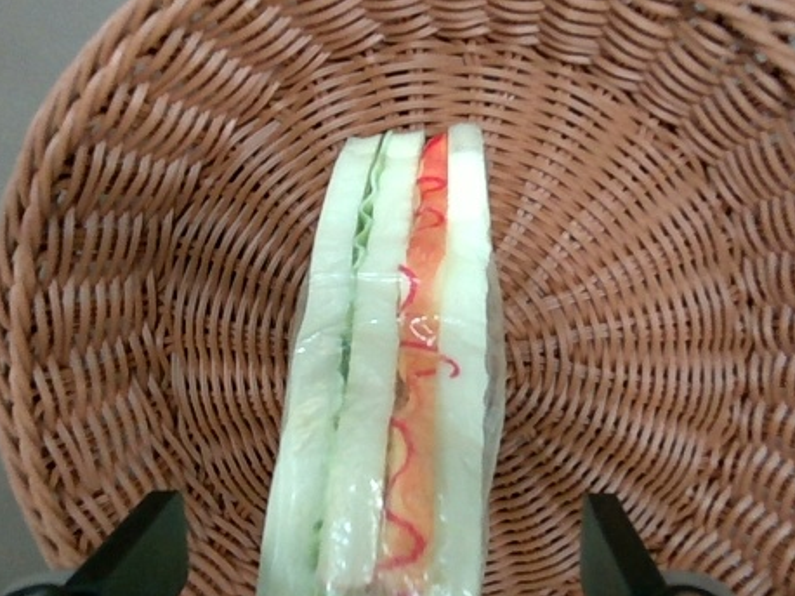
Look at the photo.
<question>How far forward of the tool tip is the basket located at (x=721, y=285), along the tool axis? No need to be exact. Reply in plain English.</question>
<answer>Approx. 0.08 meters.</answer>
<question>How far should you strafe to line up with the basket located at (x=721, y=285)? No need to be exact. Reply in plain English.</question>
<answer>Roughly 0.11 meters to the right for the basket located at (x=721, y=285).</answer>
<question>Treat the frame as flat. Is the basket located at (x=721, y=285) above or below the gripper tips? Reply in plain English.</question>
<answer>The basket located at (x=721, y=285) appears above the gripper tips in the frame.</answer>
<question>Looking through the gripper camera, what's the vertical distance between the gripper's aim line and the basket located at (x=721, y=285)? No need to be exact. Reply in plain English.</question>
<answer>About 0.04 meters up.</answer>
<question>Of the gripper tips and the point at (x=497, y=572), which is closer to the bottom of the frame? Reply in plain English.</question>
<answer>The point at (x=497, y=572) is nearer the bottom of the frame than the gripper tips.</answer>
